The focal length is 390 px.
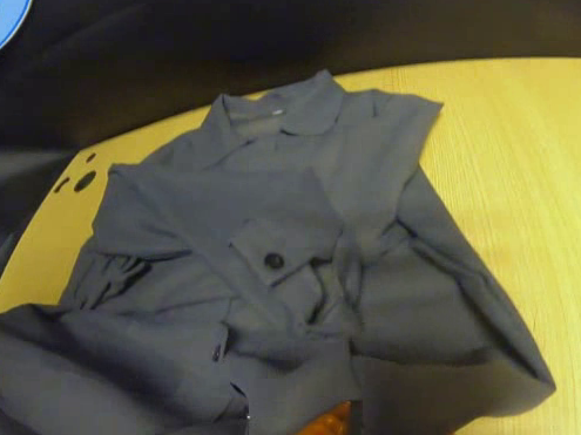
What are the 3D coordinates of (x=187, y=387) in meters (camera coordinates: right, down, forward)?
(-0.084, 0.140, 0.249)

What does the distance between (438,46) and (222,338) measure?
500 mm

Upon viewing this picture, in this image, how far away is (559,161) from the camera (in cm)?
29.8

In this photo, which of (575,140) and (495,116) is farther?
(495,116)

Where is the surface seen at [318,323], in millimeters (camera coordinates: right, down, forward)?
(18, 81, 247)

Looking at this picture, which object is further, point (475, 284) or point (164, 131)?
point (164, 131)

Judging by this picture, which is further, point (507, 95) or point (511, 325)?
point (507, 95)

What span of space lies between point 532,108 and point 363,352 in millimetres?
374

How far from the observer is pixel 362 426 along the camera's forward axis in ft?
0.37

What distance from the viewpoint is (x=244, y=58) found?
509 mm

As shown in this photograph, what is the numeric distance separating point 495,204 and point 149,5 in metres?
0.50

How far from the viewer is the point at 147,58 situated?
19.56 inches

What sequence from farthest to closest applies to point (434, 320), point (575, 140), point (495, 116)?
point (495, 116), point (575, 140), point (434, 320)

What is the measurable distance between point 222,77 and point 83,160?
15.06 inches

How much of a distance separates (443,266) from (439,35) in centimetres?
39.3

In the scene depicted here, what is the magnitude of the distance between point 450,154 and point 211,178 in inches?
10.46

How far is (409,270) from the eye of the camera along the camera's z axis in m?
0.27

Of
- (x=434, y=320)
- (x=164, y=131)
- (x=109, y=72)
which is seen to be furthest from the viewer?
(x=164, y=131)

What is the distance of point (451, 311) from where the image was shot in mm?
234

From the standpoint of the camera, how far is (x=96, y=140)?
69.6 centimetres

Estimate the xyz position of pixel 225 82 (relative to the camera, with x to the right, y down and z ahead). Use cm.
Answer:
(-11.0, -24.2, 55.9)

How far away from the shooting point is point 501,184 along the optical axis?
0.30 metres

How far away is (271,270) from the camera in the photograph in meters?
0.25
